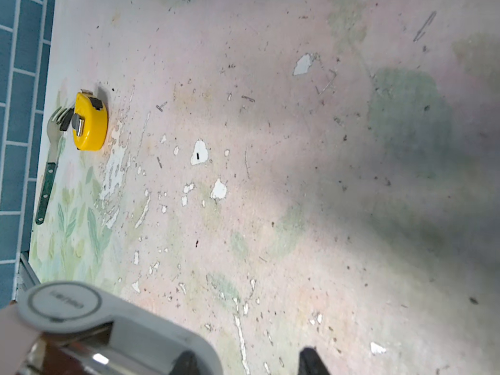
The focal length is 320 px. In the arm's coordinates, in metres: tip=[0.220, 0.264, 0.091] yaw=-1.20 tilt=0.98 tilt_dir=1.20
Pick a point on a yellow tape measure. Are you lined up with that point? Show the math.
Yellow tape measure: at (90, 120)
Where the gripper would land, going straight down: (367, 314)
Offset right in the picture ≈ -0.296 m
Offset up in the picture ≈ 0.145 m
Picture right, in the arm's axes = (cos(yaw), sin(yaw)) = (cos(-1.20), sin(-1.20)) = (0.362, -0.932)
Picture up, in the arm's axes = (-sin(yaw), cos(yaw)) = (0.932, 0.362)
Move = offset right · picture right + offset up · picture up = -0.296 · (0.362, -0.932) + 0.145 · (0.932, 0.362) = (0.028, 0.328) m
Target = tip + move = (0.220, 0.264) + (0.028, 0.328) = (0.248, 0.592) m
Distance to move = √(0.028² + 0.328²) = 0.329 m
Lined up (within 0.02 m)? 0.329 ≥ 0.02, so no
